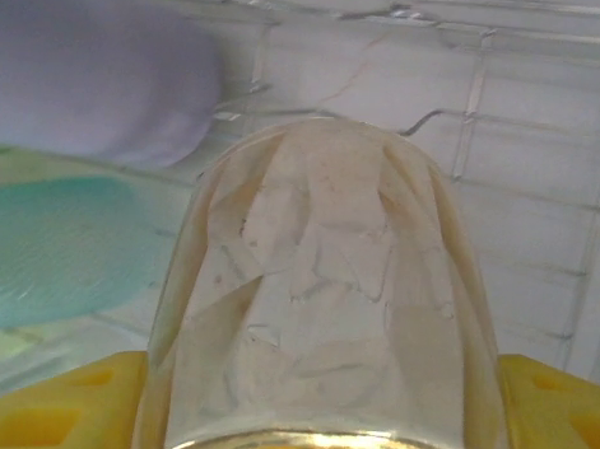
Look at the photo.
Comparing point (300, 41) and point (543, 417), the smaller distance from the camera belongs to point (543, 417).
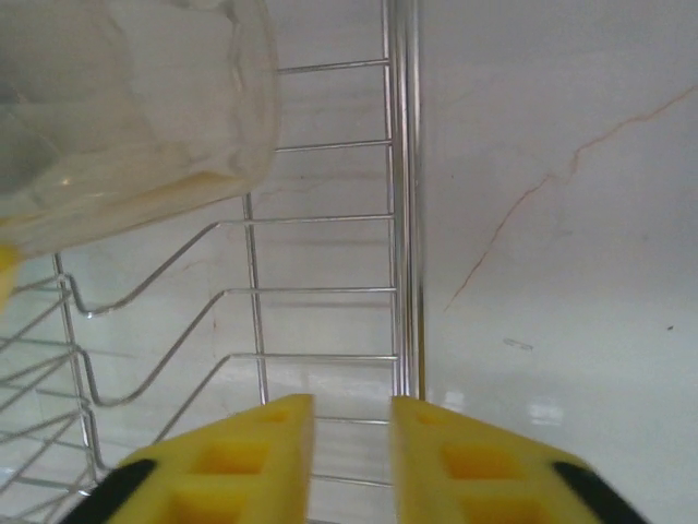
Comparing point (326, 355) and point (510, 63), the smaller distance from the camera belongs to point (510, 63).
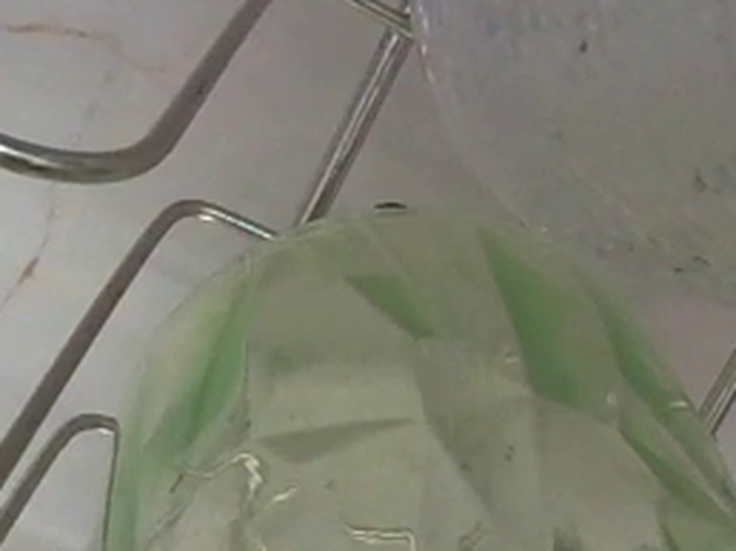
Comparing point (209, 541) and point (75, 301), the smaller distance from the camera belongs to point (209, 541).
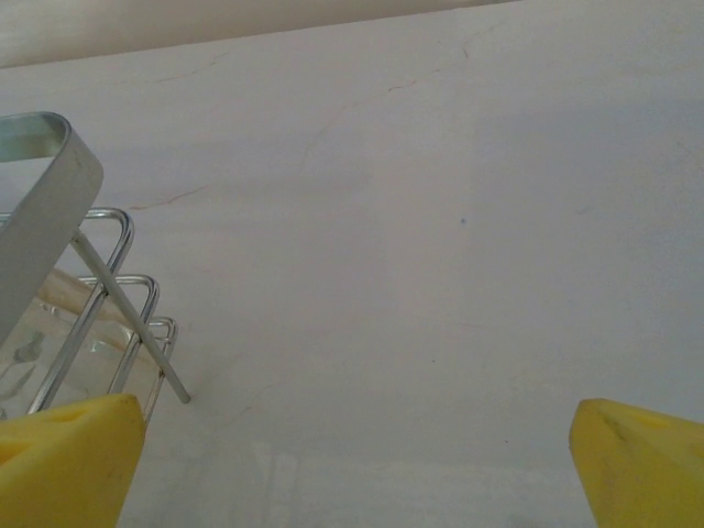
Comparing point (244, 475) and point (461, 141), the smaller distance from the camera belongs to point (244, 475).
